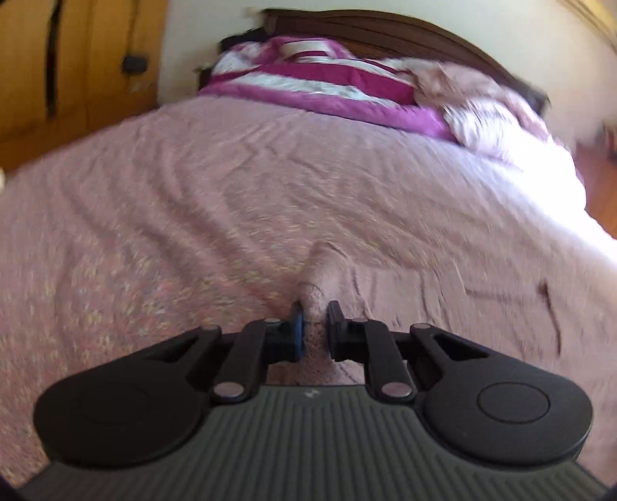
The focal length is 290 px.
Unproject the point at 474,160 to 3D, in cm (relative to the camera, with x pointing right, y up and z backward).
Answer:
(55.6, 26.3, -84.7)

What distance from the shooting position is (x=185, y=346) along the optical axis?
8.3 cm

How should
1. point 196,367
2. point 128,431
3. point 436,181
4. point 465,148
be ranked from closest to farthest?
point 128,431 < point 196,367 < point 436,181 < point 465,148

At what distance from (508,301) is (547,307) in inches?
2.71

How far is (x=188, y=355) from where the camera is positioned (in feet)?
0.23

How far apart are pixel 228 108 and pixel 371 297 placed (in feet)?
2.61

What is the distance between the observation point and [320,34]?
4.960 ft

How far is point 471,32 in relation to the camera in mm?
1348

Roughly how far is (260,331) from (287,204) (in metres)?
0.26

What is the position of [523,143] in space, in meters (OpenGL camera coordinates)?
(0.888, 0.396, -0.918)

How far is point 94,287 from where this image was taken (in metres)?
0.17

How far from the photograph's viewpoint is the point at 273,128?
26.16 inches

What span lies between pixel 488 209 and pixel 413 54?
5.051 feet

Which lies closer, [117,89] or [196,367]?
[196,367]

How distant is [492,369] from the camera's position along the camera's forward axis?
0.06 meters

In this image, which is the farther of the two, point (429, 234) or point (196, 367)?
point (429, 234)

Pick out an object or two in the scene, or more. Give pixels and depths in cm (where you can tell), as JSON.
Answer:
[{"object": "wide bed", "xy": [270, 185], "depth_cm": 37.5}, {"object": "dark wooden headboard", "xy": [386, 32], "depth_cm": 143.5}, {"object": "wooden wardrobe", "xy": [77, 65]}, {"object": "magenta-and-white striped quilt", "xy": [319, 83], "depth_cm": 124.2}]

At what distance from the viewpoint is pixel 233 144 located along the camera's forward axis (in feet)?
1.68
